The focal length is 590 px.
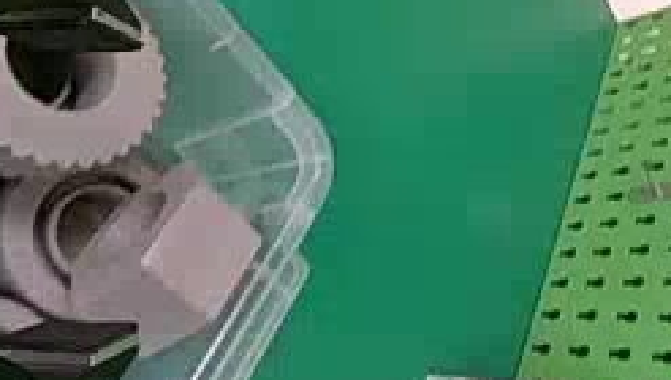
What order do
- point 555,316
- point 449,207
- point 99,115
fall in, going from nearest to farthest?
point 99,115, point 449,207, point 555,316

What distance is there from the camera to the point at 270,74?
0.341m

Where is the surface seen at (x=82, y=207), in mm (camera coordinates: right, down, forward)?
(-146, 10, 358)

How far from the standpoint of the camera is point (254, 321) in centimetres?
31.9

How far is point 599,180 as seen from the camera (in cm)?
85.1

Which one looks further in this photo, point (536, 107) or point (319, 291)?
point (536, 107)

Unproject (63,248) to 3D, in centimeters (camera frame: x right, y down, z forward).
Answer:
(-15.2, 3.3, 34.7)

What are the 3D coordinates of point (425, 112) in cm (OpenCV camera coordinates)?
(10.3, -8.8, 66.1)

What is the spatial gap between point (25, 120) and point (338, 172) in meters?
0.315

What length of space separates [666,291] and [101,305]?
0.625 meters

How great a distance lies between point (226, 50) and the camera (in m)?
0.330

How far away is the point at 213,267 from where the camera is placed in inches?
11.82

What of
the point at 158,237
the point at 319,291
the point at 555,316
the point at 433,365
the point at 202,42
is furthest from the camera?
the point at 555,316

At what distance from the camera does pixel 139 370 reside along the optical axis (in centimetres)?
32.3

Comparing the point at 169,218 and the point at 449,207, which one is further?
the point at 449,207

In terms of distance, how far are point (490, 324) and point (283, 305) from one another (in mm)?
432

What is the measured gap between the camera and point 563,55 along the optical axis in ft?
2.997

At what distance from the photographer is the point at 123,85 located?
31.7cm

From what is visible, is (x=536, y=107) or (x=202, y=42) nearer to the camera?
(x=202, y=42)

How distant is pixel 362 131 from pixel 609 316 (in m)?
0.385

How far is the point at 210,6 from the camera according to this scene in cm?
31.8

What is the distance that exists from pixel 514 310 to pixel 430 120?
0.896ft

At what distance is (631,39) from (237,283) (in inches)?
39.11
